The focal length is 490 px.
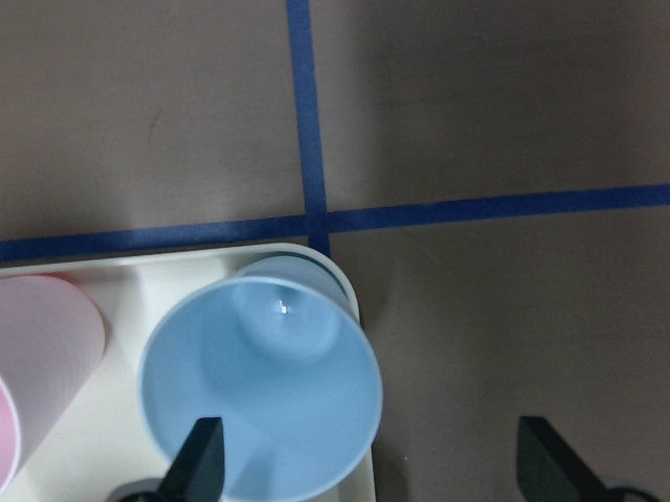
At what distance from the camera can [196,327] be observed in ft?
0.622

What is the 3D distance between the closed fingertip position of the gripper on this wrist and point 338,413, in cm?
2.9

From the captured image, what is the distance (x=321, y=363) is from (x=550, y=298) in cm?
11.3

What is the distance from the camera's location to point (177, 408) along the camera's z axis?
0.170 m

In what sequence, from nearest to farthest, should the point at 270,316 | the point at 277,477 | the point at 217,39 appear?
the point at 277,477, the point at 217,39, the point at 270,316

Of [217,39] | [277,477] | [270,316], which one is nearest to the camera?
[277,477]

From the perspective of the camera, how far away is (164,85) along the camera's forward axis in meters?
0.212

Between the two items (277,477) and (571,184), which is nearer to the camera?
(277,477)

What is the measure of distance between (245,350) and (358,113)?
0.394 feet

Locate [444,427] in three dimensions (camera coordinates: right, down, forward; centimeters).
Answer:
(5.4, 8.8, 24.5)

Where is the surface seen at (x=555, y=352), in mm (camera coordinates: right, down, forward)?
(106, 49, 237)

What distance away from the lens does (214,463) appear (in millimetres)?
134

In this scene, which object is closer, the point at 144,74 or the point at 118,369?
the point at 144,74

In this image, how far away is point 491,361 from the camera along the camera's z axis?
238 mm

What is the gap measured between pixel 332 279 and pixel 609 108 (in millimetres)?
145

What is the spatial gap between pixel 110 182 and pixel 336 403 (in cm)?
14.1

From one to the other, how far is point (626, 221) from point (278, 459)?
186mm

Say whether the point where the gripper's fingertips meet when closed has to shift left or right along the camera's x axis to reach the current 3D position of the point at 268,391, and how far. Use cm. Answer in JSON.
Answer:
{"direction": "left", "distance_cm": 4.3}

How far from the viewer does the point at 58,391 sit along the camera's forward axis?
0.183 metres

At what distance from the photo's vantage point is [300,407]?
0.204m

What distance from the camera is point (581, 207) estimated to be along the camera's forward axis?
0.223 meters

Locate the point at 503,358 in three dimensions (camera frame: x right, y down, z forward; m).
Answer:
(0.081, 0.052, 0.238)

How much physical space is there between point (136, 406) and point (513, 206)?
0.679ft

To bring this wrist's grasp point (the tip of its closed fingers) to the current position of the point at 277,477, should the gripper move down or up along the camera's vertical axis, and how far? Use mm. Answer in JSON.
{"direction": "down", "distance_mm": 21}

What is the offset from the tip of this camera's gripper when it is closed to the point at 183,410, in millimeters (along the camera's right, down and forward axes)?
(-67, -1, 13)

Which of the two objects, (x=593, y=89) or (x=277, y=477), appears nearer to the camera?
(x=277, y=477)

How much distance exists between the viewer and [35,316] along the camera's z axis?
7.32 inches
